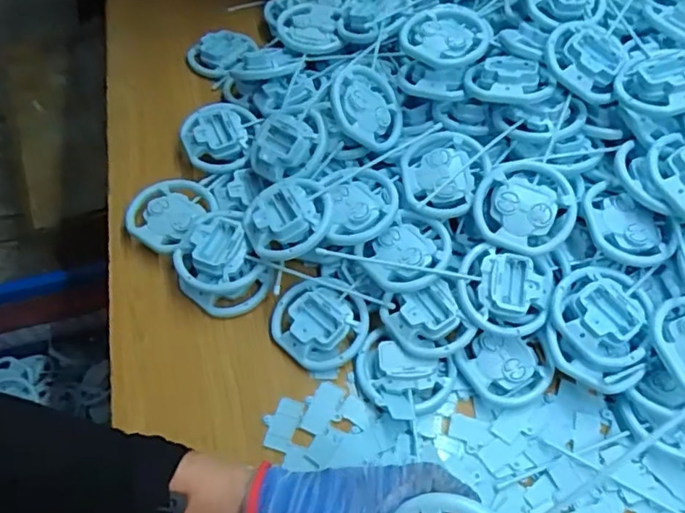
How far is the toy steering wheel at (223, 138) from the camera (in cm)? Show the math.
Endpoints: (179, 132), (255, 132)
Actual span ≈ 9.5 cm
Span in pixels = 255 − 179 = 76 px
Focal length ≈ 560 px
Depth = focal length × actual span ÷ span in pixels = 560 × 9.5 ÷ 76 = 70.0 cm
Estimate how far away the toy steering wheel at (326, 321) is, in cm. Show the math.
Endpoints: (280, 297), (356, 354)
Actual span ≈ 10.3 cm
Span in pixels = √((356 − 280)² + (354 − 297)²) = 95 px
Depth = focal length × actual span ÷ span in pixels = 560 × 10.3 ÷ 95 = 60.7 cm
